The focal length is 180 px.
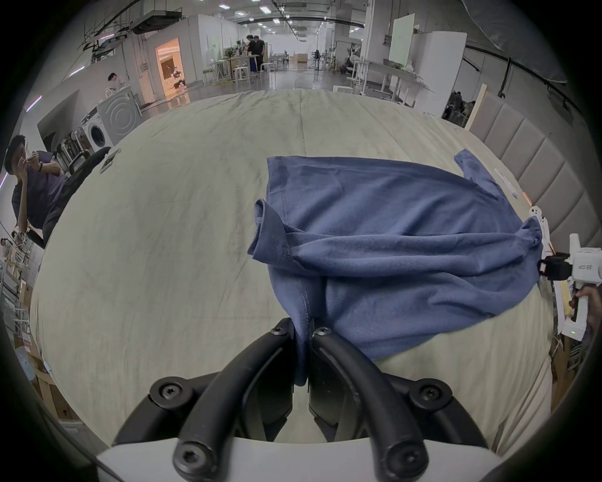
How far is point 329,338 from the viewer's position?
0.079 metres

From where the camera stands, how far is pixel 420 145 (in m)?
0.350

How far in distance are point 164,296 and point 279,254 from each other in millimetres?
136

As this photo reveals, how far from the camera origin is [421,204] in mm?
199

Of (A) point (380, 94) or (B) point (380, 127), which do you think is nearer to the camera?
(B) point (380, 127)

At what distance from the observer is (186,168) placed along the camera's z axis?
0.258 meters

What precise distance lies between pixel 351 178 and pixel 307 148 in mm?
114

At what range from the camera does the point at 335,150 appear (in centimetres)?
28.6

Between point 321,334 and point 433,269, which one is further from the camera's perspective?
point 433,269

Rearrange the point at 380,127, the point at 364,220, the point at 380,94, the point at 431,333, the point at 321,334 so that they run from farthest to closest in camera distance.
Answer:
the point at 380,94 > the point at 380,127 > the point at 364,220 > the point at 431,333 > the point at 321,334

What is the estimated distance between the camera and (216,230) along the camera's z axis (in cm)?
18.8

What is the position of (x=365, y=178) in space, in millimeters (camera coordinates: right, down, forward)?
(89, -87, 226)

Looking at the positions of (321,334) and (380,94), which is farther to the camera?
(380,94)

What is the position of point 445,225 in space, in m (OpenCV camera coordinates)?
(0.193, -0.022, 0.187)

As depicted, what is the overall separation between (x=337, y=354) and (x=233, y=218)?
7.03 inches

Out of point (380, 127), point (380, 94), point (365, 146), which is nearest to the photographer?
point (365, 146)

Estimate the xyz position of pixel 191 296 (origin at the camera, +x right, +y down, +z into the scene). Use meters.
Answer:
(-0.106, 0.053, 0.148)

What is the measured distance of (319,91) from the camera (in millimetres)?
591

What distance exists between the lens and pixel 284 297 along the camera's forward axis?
0.405 ft

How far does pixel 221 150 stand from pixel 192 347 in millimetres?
315

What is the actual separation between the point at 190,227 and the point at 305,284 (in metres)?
0.159

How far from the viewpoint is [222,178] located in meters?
0.239

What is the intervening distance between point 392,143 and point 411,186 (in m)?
0.177
